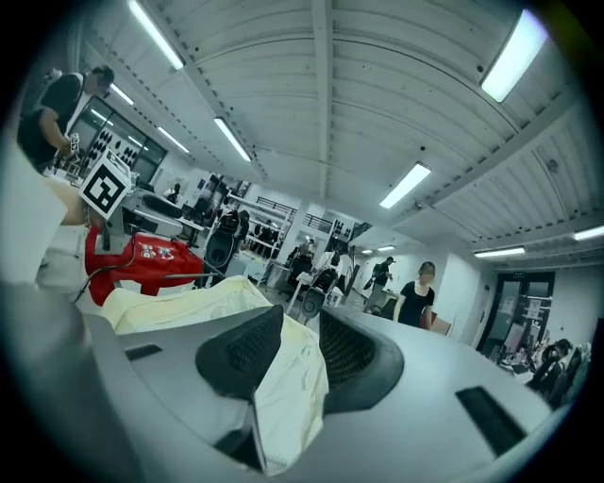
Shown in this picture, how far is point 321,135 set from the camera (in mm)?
1678

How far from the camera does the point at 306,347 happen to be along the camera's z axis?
40.3 centimetres

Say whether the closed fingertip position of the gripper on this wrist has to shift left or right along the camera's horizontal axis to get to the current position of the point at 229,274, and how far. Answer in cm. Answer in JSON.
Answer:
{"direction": "left", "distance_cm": 116.2}

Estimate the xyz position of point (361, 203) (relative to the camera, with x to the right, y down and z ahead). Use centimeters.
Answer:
(148.7, -86.2, 333.2)

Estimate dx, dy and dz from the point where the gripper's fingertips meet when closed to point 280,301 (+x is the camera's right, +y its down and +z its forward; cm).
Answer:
(-44.9, 131.6, 280.5)

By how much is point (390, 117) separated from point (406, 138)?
0.334 metres

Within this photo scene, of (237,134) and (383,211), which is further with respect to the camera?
(383,211)

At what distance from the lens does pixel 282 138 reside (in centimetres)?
223.5

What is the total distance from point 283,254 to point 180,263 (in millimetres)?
3315

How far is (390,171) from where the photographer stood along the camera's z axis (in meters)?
1.939

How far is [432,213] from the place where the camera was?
86.07 inches

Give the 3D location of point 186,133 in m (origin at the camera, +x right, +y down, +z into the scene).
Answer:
(-3.195, -2.898, 2.756)

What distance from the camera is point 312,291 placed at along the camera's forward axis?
214.5cm

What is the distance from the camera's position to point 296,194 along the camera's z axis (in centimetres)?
396.4

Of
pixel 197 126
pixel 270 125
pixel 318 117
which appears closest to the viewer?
pixel 318 117

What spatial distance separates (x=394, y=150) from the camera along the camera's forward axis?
60.69 inches

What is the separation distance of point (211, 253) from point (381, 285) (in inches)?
155.81

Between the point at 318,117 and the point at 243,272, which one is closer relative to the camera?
the point at 318,117

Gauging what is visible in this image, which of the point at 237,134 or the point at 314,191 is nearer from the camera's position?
the point at 237,134

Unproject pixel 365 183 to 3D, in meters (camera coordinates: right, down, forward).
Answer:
(1.236, -1.059, 2.534)

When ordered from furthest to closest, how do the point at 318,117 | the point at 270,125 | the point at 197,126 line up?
1. the point at 197,126
2. the point at 270,125
3. the point at 318,117

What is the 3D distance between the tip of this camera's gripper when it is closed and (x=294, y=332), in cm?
46.3

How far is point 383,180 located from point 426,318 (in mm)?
2921

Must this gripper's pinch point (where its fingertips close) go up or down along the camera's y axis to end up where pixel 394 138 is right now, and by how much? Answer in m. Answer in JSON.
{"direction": "up", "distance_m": 1.296}

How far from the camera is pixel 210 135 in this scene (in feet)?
8.835

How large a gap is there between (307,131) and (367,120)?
0.936 meters

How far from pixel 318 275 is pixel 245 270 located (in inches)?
44.94
